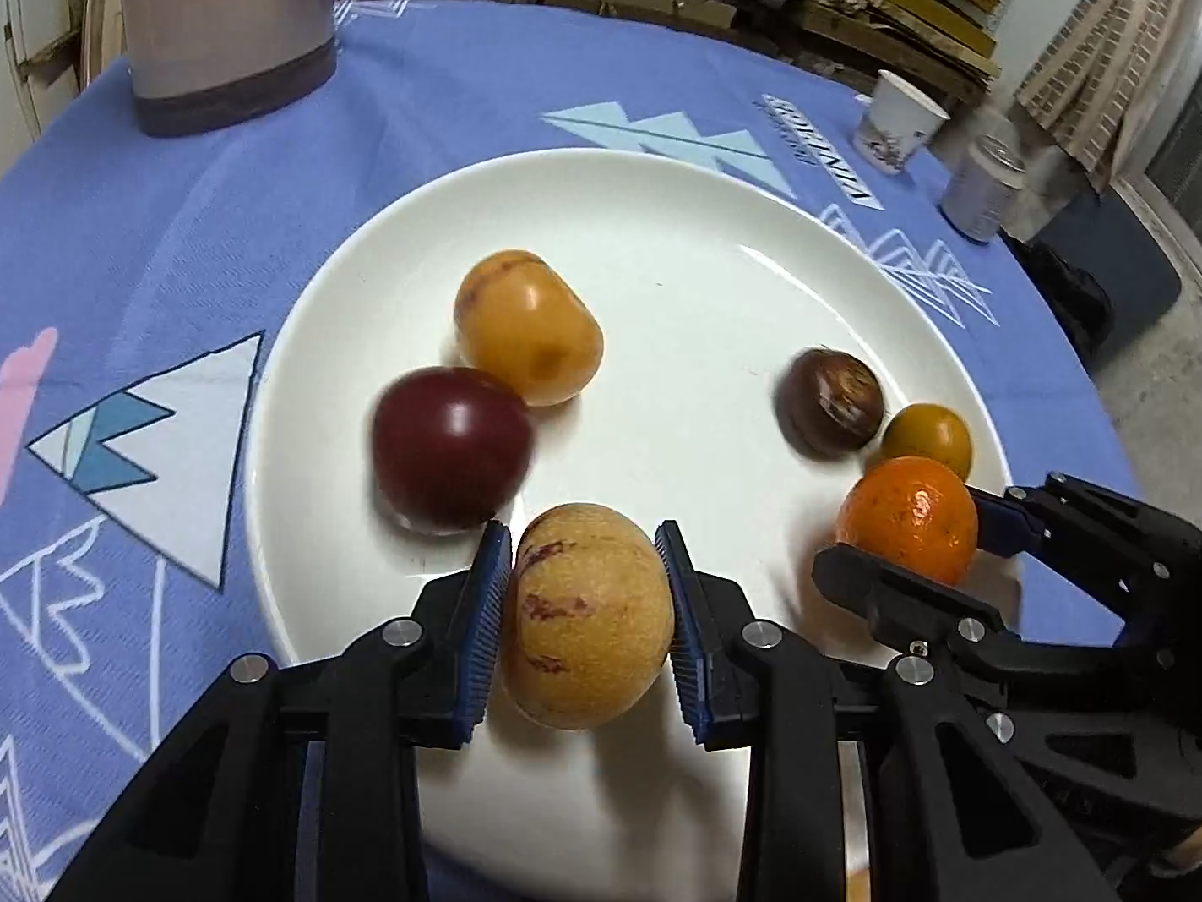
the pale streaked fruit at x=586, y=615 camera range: 3.2 inches.
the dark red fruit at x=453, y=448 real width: 1.5 inches.
